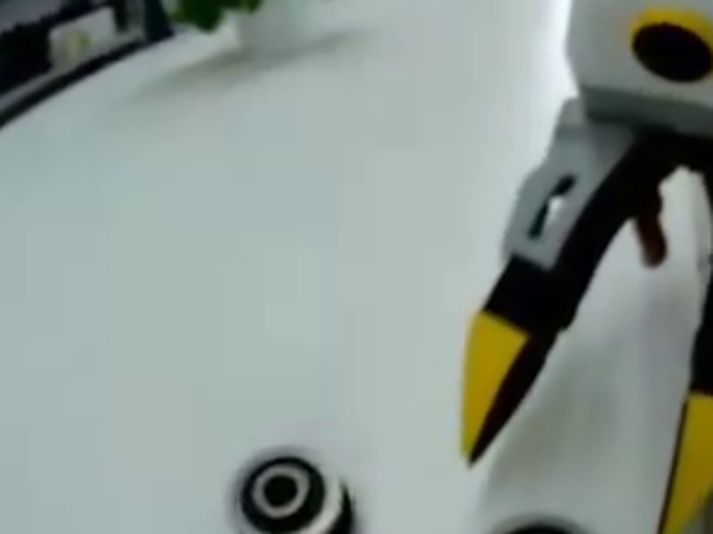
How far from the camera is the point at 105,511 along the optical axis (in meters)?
0.18

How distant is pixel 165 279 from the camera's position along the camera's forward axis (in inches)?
12.18

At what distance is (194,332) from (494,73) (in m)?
0.48

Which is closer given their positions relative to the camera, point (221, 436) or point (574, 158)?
point (574, 158)

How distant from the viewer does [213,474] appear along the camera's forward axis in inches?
7.60

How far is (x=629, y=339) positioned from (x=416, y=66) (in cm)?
50.2

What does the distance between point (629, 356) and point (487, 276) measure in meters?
0.09

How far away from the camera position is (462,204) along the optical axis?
0.33m

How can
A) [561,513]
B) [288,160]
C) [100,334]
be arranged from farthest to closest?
1. [288,160]
2. [100,334]
3. [561,513]

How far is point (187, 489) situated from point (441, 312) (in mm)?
144

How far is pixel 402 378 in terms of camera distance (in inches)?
8.59

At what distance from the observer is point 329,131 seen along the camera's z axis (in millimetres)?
464

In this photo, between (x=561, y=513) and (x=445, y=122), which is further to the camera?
(x=445, y=122)

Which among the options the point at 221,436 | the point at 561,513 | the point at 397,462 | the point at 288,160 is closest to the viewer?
the point at 561,513

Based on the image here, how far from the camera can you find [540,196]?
0.546 ft

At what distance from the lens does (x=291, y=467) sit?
16.8cm

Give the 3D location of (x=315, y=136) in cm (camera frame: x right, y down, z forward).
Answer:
(-4.2, -11.6, 45.8)

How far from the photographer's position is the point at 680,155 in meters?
0.14

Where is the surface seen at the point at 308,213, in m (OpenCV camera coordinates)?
(-0.033, -0.035, 0.343)

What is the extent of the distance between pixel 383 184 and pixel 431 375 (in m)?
0.18

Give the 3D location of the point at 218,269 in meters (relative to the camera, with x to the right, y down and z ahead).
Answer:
(-0.085, 0.000, 0.308)

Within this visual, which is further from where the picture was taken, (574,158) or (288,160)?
(288,160)

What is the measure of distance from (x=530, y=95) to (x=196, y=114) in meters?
0.38
